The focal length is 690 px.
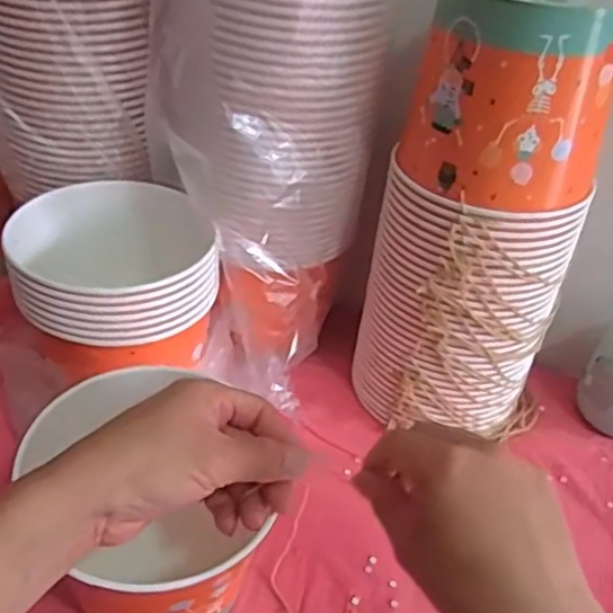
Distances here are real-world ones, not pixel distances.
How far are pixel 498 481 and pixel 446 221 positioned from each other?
248 millimetres

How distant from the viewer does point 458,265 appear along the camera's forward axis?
21.13 inches

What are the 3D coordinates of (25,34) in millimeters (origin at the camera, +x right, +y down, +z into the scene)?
(-221, -211, 571)

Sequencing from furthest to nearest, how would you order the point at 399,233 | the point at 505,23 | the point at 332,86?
the point at 399,233, the point at 332,86, the point at 505,23

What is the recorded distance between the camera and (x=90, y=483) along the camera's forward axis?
331mm

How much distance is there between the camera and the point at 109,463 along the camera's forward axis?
1.110 feet

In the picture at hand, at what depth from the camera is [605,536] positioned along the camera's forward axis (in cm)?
56.6

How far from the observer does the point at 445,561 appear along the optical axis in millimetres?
321

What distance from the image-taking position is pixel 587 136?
511mm

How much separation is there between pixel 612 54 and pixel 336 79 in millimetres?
186

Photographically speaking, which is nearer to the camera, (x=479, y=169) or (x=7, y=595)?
(x=7, y=595)

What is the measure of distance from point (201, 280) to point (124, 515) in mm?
244

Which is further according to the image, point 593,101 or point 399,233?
point 399,233

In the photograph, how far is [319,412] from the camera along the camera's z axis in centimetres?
66.5

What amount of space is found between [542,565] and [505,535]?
21 mm

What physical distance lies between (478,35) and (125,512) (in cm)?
37.3

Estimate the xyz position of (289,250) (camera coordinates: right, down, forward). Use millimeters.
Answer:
(-15, -45, 594)

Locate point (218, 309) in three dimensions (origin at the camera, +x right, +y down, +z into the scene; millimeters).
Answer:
(-76, 4, 600)

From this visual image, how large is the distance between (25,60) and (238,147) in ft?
0.68

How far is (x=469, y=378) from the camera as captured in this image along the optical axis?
1.986ft

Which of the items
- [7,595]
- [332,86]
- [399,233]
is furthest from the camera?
[399,233]

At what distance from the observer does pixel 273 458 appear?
1.287ft
